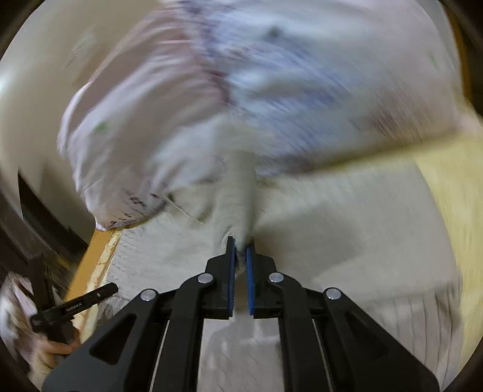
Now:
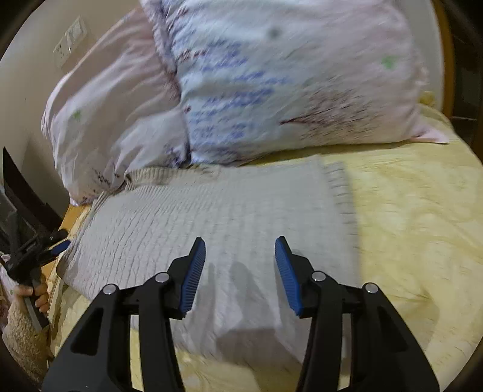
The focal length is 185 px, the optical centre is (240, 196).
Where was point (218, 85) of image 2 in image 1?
[280, 84]
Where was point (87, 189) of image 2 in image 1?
[116, 212]
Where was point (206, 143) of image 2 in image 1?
[268, 152]
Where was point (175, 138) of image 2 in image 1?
[225, 148]
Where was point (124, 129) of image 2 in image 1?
[161, 141]
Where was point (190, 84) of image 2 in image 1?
[241, 85]
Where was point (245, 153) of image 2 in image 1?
[313, 161]
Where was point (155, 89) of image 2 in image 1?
[197, 93]
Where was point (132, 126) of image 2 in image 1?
[171, 137]
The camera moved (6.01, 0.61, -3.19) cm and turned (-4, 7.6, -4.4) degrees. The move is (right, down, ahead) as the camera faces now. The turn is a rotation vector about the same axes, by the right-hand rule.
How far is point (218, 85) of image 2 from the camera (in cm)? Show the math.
In image 1: (280, 84)
Lens distortion: too large to triangulate
Estimated depth ~ 20.6 cm
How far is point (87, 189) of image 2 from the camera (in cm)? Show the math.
In image 1: (116, 212)
Lens distortion: too large to triangulate
Estimated depth ~ 35.3 cm
